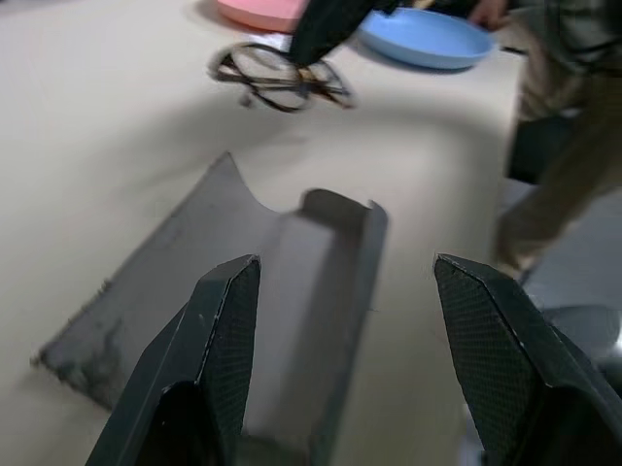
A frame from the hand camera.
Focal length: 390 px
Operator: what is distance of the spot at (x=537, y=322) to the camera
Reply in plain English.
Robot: The spot at (x=537, y=322) has a depth from the camera of 0.066 metres.
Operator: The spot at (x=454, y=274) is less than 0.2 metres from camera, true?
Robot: Yes
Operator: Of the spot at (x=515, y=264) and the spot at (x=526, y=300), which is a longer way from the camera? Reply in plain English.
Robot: Measured from the camera, the farther of the spot at (x=515, y=264) and the spot at (x=526, y=300) is the spot at (x=515, y=264).
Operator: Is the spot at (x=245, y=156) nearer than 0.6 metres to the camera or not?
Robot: Yes
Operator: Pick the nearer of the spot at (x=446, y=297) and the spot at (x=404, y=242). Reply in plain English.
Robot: When the spot at (x=446, y=297) and the spot at (x=404, y=242) are compared by distance to the camera, the closer is the spot at (x=446, y=297).
